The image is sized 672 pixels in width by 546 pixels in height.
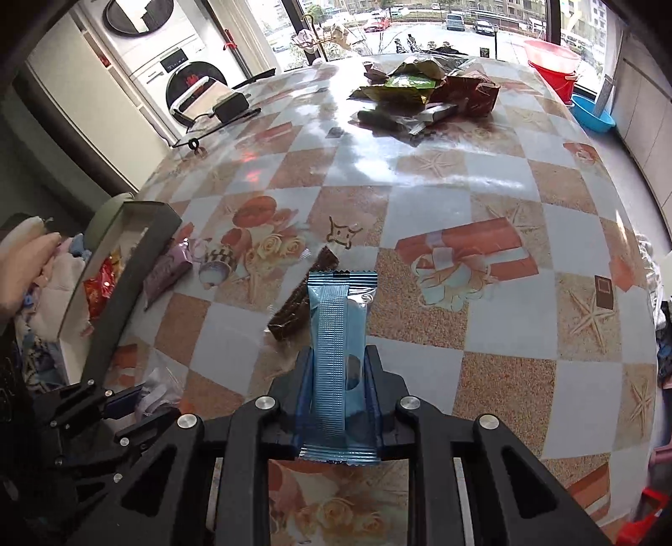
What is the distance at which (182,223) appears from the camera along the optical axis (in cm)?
27.3

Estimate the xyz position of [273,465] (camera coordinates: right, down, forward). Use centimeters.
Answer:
(-4.1, 11.3, 13.3)

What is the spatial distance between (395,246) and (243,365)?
0.447ft

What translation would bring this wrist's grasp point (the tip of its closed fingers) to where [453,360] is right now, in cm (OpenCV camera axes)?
(6.5, 0.6, 0.6)

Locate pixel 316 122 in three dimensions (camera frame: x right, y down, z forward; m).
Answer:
(-0.029, -0.213, 0.284)

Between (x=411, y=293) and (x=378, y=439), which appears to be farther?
(x=411, y=293)

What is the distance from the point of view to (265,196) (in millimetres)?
242

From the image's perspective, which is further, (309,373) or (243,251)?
(243,251)

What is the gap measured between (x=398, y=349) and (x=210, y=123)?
0.577 metres

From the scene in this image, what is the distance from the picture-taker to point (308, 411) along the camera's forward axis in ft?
0.282

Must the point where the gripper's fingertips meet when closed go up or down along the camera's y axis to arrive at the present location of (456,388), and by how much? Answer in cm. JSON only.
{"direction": "down", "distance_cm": 2.0}

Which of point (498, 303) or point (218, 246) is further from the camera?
point (218, 246)

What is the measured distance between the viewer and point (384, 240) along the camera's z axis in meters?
0.181

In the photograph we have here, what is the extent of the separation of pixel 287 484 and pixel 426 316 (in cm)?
13.7

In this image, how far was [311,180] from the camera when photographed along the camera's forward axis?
0.760 ft

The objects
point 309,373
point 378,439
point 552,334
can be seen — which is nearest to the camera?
point 378,439

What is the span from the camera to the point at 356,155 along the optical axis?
0.761 ft

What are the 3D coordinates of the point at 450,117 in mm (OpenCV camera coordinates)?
(126, -193, 227)

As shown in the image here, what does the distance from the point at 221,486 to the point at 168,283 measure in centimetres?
24.0

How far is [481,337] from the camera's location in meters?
0.135

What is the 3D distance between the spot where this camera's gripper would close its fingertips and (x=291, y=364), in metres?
0.047

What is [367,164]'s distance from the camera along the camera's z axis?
0.221m

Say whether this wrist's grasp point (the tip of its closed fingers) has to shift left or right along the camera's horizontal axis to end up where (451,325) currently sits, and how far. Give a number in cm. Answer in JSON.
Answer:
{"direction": "right", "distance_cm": 6.6}

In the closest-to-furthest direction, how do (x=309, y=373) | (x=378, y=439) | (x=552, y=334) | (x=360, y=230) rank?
(x=378, y=439) → (x=309, y=373) → (x=552, y=334) → (x=360, y=230)

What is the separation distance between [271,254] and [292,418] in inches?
6.07

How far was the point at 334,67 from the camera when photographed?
1.266 feet

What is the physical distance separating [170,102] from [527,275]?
67.48 inches
